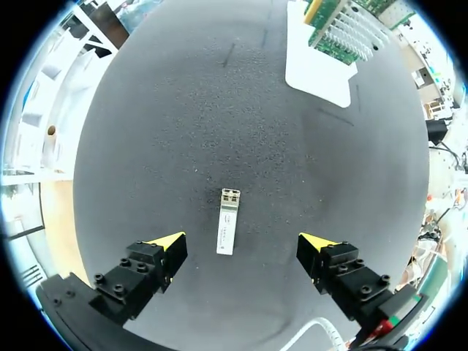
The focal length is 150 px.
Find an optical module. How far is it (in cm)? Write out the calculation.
Position in the image: (227, 231)
Edge pixels: (218, 220), (236, 222)
Apparent size = sqrt((236 - 218)^2 + (222 - 220)^2) = 18 px
Actual size: about 1.5 cm
Depth = focal length * actual size / apparent size = 150 * 1.5 / 18 = 12.5 cm
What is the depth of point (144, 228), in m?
0.125
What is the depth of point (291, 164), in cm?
13.1
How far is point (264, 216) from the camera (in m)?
0.131
